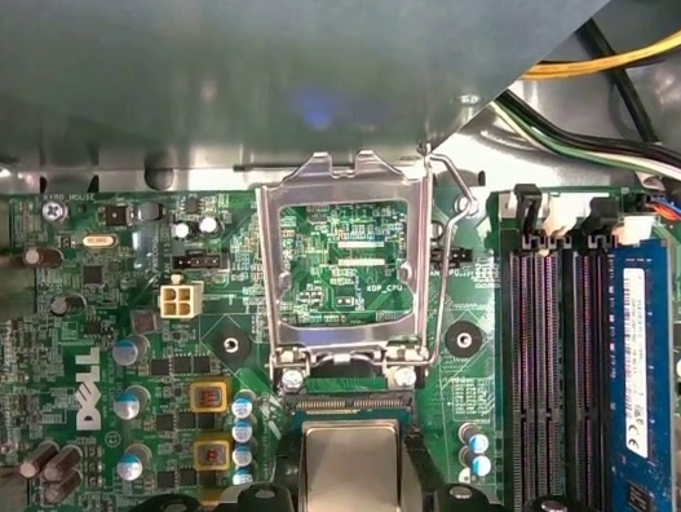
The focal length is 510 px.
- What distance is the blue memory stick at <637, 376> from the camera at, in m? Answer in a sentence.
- The distance from the camera to the blue memory stick at <637, 376> is 0.149m.
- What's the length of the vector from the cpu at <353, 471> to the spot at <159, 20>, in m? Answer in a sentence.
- distance from the cpu at <353, 471> to the spot at <159, 20> is roughly 0.136m
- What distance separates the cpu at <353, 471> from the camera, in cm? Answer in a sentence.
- Measured from the camera, the cpu at <353, 471> is 15.6cm away.
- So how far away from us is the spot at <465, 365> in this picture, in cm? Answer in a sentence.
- The estimated depth of the spot at <465, 365> from the camera is 16.9cm.
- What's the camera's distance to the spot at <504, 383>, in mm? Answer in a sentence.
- The camera sees the spot at <504, 383> at a depth of 169mm.
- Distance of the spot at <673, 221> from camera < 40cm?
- yes
